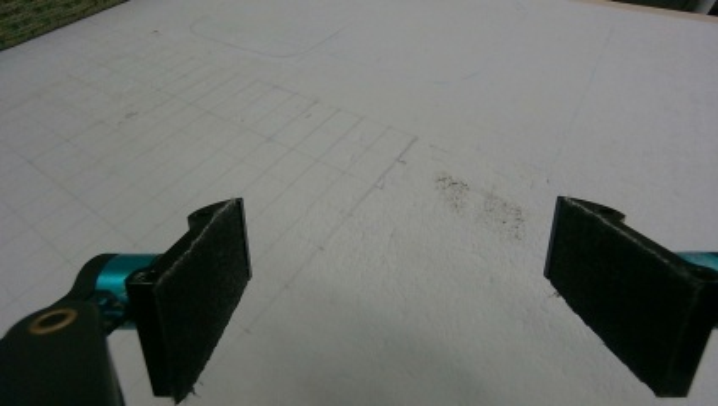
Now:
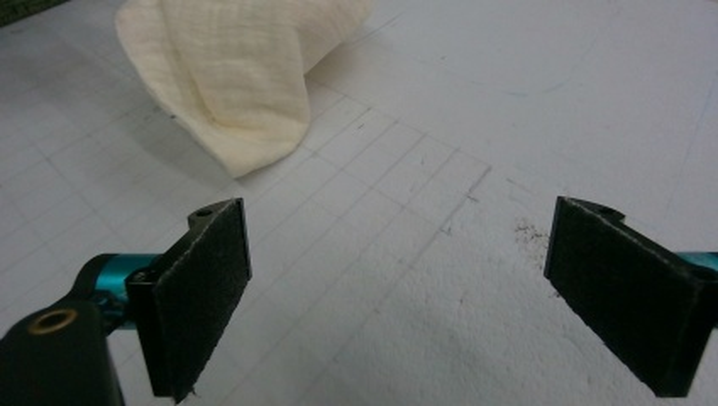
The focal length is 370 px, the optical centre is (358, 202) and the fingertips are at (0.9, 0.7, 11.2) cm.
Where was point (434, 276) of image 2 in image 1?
[369, 219]
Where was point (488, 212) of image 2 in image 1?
[414, 170]
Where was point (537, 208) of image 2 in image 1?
[454, 164]
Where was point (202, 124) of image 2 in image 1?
[171, 123]
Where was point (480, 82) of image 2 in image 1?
[409, 75]
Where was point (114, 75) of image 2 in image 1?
[88, 92]
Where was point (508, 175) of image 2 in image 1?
[431, 142]
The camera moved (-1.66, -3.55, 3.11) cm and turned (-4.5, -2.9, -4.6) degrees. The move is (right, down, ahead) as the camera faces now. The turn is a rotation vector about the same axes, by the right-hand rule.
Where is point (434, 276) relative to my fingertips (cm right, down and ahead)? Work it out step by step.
Same point in image 1: (369, 219)
Lens distortion: small
With the camera's turn undone = (369, 219) rotated by (4.5, 2.9, 4.6) degrees = (388, 192)
Parallax in y = 192 − 276 = -84 px
Pixels from centre = 192 − 202 = -10 px
Depth = (focal length × move down − pixels from centre × move ahead) ÷ parallax = (370 × (-3.55) − (-10) × 3.11) ÷ (-84) = (-1313.5 − (-31.1)) ÷ (-84) = -1282.4 ÷ (-84) = 15.3 cm
Right of the camera = (x − centre x) × depth ÷ focal length = (434 − 358) × 15.3 ÷ 370 = 3.1 cm
Down from the camera = (y − centre y) × depth ÷ focal length = (276 − 202) × 15.3 ÷ 370 = 3.1 cm
From the fingertips = (right, down, depth) − fingertips = (3.1, 3.1, 15.3) − (0.9, 0.7, 11.2) = (2.2, 2.4, 4.1) cm
Between the fingers? no
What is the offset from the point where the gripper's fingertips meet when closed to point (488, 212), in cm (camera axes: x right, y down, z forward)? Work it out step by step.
Same point in image 1: (414, 170)
Lens distortion: small
With the camera's turn undone = (414, 170) rotated by (4.5, 2.9, 4.6) degrees = (438, 146)
Parallax in y = 146 − 212 = -66 px
Pixels from centre = 146 − 202 = -56 px
Depth = (focal length × move down − pixels from centre × move ahead) ÷ parallax = (370 × (-3.55) − (-56) × 3.11) ÷ (-66) = (-1313.5 − (-174.16)) ÷ (-66) = -1139.34 ÷ (-66) = 17.3 cm
Right of the camera = (x − centre x) × depth ÷ focal length = (488 − 358) × 17.3 ÷ 370 = 6.1 cm
Down from the camera = (y − centre y) × depth ÷ focal length = (212 − 202) × 17.3 ÷ 370 = 0.5 cm
From the fingertips = (right, down, depth) − fingertips = (6.1, 0.5, 17.3) − (0.9, 0.7, 11.2) = (5.2, -0.2, 6.1) cm
Between the fingers? no
